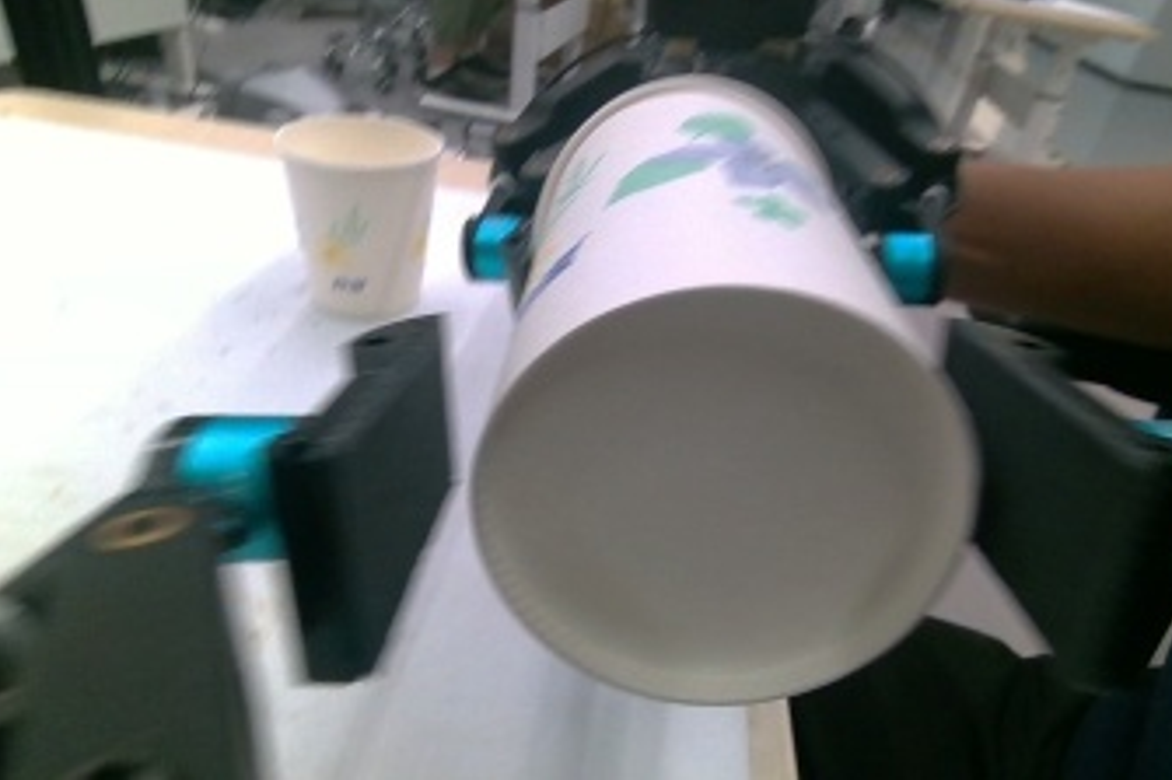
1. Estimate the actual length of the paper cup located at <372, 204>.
About 96 millimeters.
